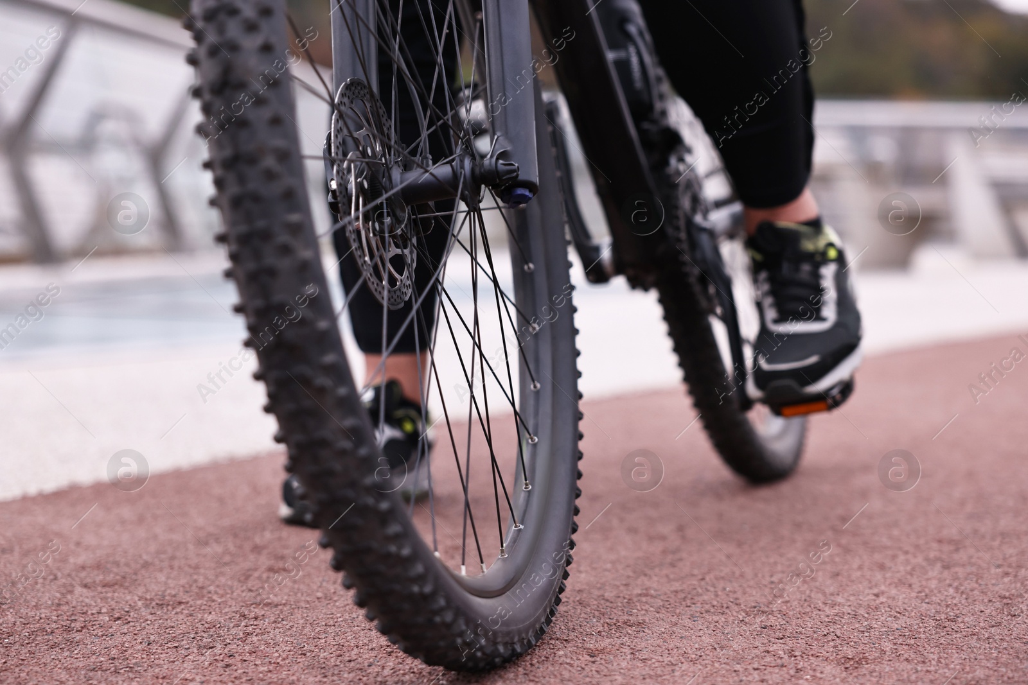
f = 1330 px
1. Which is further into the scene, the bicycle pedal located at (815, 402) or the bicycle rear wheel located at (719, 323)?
The bicycle rear wheel.
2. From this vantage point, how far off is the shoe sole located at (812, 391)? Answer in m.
Approximately 1.324 m.
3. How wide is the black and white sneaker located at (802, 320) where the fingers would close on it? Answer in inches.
Approximately 4.0 in.
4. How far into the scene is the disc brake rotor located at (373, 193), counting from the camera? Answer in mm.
Approximately 1031 mm.
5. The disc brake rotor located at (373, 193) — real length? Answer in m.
Approximately 0.182 m.
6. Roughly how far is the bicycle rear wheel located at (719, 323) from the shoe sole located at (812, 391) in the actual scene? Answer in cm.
Approximately 24.5 cm.
